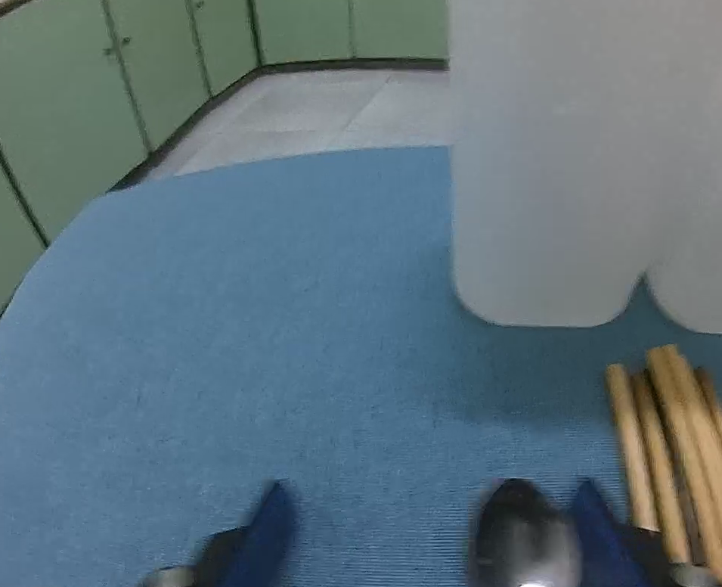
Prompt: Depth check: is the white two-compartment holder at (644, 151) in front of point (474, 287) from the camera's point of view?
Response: Yes.

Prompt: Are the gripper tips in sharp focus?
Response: No, the gripper tips at the bottom edge look blurry.

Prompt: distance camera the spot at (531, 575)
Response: About 9.1 cm from the camera.

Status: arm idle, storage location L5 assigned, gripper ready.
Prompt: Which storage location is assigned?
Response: Location L5

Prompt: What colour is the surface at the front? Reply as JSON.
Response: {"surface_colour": "blue"}

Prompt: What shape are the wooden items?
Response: They are long, thin sticks.

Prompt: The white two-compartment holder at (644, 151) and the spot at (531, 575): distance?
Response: I get 10.8 cm.

